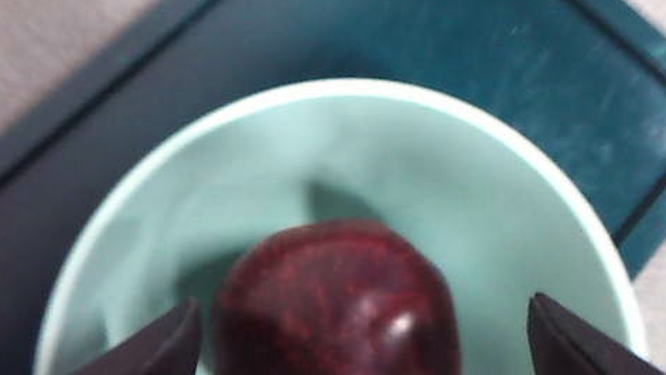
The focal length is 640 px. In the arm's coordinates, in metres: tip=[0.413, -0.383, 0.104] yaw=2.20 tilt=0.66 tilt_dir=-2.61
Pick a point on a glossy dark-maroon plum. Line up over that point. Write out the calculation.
Glossy dark-maroon plum: pixel (335, 353)
Spot straight below the gripper: (368, 318)
Offset right in the picture ≈ -0.008 m
Offset up in the picture ≈ -0.007 m
Picture right, in the arm's axes = (cos(yaw), sin(yaw)) = (cos(2.20), sin(2.20)) = (-0.589, 0.808)
Picture up, in the arm's axes = (-sin(yaw), cos(yaw)) = (-0.808, -0.589)
Move = offset right * picture right + offset up * picture up = -0.008 * (-0.589, 0.808) + (-0.007) * (-0.808, -0.589) = (0.010, -0.002) m
New position = tip + move = (0.413, -0.383) + (0.010, -0.002) = (0.423, -0.385) m
Distance to move = sqrt(0.010^2 + (-0.002)^2) = 0.010 m
Lined up before moving (within 0.02 m)? 0.010 < 0.02, so yes
